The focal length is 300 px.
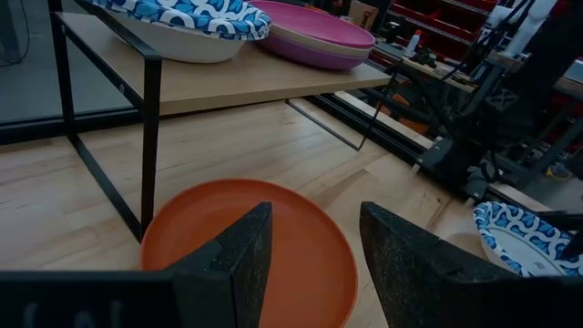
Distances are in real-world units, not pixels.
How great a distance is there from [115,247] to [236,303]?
259 mm

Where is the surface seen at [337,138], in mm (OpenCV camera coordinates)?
(87, -56, 583)

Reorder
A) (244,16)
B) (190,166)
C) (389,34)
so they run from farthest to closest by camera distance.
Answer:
(389,34), (190,166), (244,16)

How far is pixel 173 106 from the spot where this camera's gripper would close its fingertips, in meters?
0.16

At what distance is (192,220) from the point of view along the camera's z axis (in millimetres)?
299

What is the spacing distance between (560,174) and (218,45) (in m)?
3.64

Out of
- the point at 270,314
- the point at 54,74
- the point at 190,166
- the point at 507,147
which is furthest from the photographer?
the point at 54,74

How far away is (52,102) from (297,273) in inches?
83.48

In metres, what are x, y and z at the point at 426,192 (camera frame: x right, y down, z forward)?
(0.233, 0.045, 0.514)

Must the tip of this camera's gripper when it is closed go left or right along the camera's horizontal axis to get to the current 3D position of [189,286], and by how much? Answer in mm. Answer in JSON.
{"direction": "left", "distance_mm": 24}

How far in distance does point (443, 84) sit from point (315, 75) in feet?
7.71

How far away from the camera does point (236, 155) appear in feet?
1.43

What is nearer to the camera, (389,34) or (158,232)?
(158,232)

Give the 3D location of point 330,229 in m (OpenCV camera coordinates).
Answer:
(0.041, 0.070, 0.332)

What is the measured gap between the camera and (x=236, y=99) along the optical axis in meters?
0.26

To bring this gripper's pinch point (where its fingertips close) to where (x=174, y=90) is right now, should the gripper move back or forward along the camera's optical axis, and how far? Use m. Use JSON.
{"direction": "forward", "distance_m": 0.119}

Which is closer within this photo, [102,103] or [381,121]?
[102,103]

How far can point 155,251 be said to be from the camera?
25.4cm

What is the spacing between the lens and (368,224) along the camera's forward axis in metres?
0.10

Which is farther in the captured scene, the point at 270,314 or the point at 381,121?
the point at 381,121

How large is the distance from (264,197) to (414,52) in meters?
2.86

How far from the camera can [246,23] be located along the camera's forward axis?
0.851ft

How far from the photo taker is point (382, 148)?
607 millimetres

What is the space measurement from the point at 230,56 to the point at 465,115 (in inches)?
16.28

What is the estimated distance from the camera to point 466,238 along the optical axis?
0.44 meters

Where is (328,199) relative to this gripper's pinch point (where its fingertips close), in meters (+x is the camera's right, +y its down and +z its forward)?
(0.039, 0.027, 0.307)

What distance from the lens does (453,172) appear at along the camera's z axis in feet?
1.75
